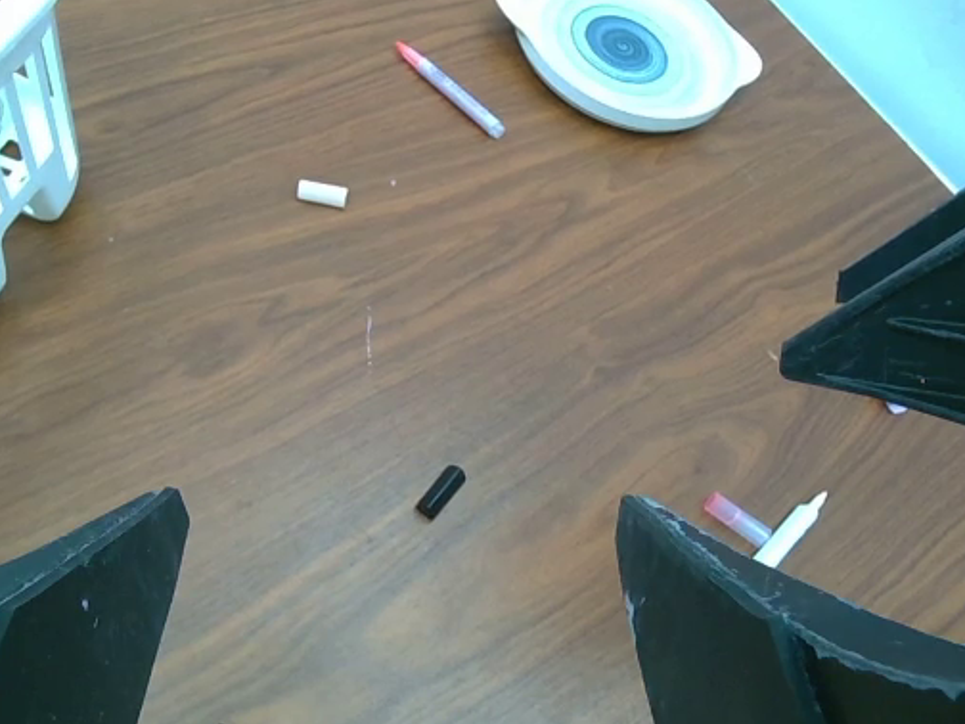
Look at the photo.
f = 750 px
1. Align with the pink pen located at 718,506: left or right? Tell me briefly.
Right, no doubt.
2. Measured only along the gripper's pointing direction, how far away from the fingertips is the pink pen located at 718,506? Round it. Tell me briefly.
Roughly 16 centimetres.
